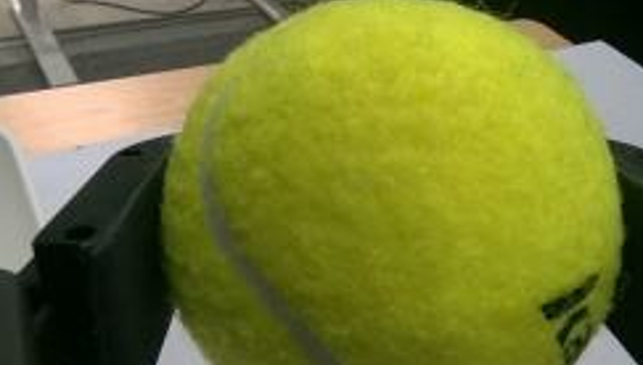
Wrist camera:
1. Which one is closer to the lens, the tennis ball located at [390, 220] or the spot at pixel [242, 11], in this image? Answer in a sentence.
Of the tennis ball located at [390, 220] and the spot at pixel [242, 11], the shallower in depth is the tennis ball located at [390, 220].
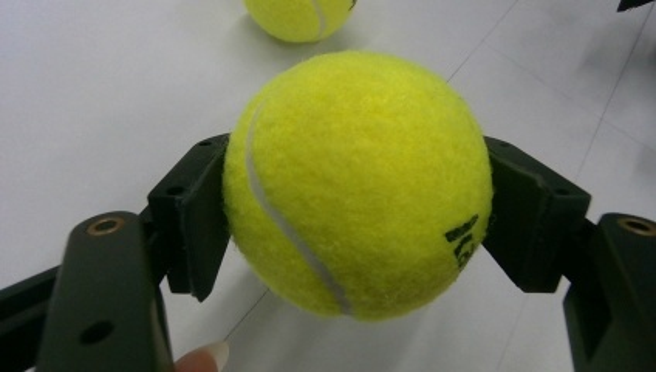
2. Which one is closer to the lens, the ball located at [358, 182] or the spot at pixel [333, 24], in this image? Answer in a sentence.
Of the ball located at [358, 182] and the spot at pixel [333, 24], the shallower in depth is the ball located at [358, 182].
